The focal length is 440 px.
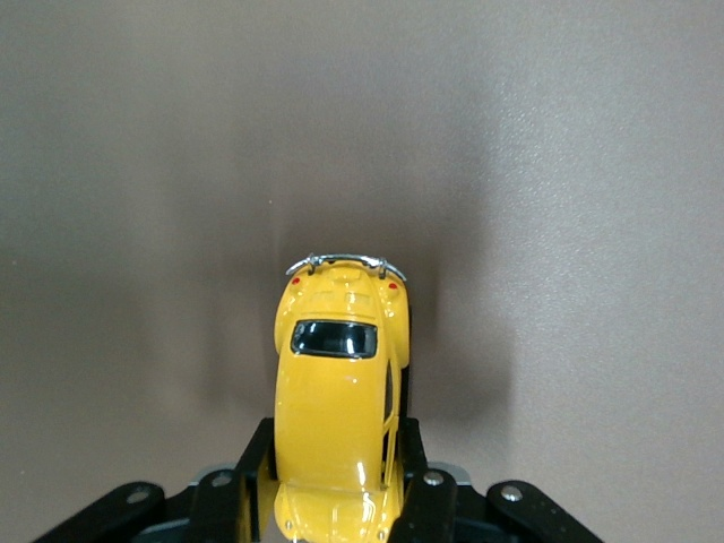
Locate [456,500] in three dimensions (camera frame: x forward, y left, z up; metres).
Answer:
(0.108, -0.023, -0.056)

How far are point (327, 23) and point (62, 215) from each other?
0.419ft

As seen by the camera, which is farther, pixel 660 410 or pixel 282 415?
pixel 660 410

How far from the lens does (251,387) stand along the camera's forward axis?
0.571 feet

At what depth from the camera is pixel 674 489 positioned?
0.513ft

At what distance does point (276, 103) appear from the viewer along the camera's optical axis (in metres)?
0.155

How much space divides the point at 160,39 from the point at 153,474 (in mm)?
175

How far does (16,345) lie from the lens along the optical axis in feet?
0.616

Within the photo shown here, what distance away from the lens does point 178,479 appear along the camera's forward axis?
0.611 feet

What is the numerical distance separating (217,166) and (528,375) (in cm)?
13.7

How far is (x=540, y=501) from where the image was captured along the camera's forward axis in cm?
10.4

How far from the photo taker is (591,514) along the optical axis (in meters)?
0.162

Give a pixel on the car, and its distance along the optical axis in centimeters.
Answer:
(336, 396), 12.9 centimeters

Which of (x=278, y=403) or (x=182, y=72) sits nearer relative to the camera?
(x=278, y=403)

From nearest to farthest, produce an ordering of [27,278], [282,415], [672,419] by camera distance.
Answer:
[282,415] → [672,419] → [27,278]

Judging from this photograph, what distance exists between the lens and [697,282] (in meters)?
0.144

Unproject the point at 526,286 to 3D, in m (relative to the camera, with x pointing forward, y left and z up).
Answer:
(0.153, -0.056, -0.004)
